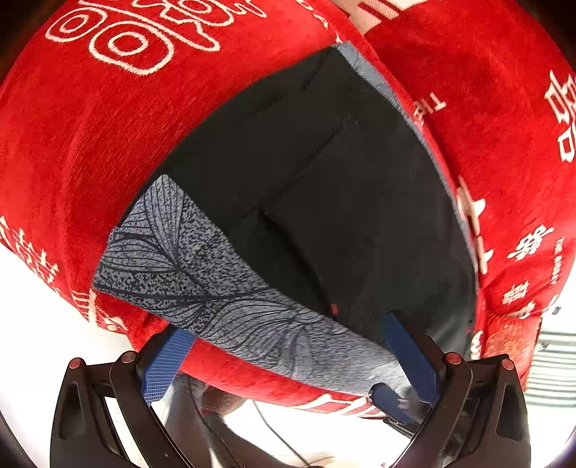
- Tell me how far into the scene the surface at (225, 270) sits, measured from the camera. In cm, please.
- The camera is 10.8 cm from the surface at (225, 270).
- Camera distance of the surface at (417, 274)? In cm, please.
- Somewhere near 18.4 cm.
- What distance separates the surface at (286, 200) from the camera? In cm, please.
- 12.9 cm from the camera.
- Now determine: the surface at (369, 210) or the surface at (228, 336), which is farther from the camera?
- The surface at (369, 210) is further away.
